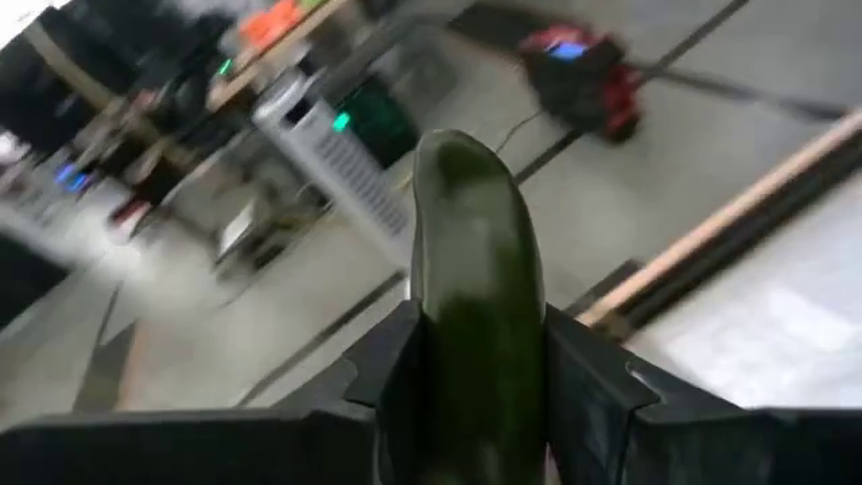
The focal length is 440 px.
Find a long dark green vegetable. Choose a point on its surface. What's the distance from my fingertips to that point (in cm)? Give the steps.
Where the fingertips would meet: at (476, 323), depth ≈ 11.0 cm
Long dark green vegetable: at (477, 267), depth ≈ 9.1 cm
Forward = object depth - fingertip depth = 9.1 - 11.0 = -1.9 cm
Right of the fingertips ≈ -0.1 cm
Down from the fingertips ≈ -1.5 cm
Total distance = sqrt(forward^2 + right^2 + down^2) = sqrt((-1.9)^2 + (-0.1)^2 + (-1.5)^2) = 2.4 cm
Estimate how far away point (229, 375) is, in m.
2.069
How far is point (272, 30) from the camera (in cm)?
229.7
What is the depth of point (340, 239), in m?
2.320
